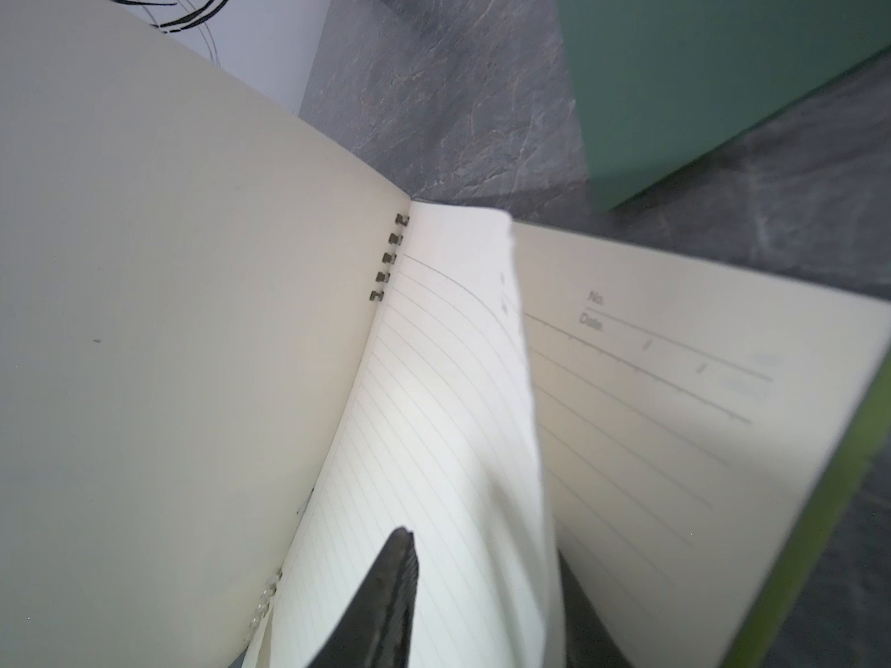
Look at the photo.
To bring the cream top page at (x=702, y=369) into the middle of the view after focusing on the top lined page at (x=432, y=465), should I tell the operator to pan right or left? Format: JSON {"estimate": "right"}
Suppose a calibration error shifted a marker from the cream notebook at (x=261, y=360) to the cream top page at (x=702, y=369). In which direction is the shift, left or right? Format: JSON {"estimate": "right"}
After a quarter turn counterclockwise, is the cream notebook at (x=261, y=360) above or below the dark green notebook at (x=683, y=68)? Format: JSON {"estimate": "below"}
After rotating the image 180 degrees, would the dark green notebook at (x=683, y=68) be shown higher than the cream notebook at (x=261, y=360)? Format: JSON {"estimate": "no"}
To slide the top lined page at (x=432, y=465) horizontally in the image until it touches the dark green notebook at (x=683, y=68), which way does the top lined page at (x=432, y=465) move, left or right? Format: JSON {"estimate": "right"}
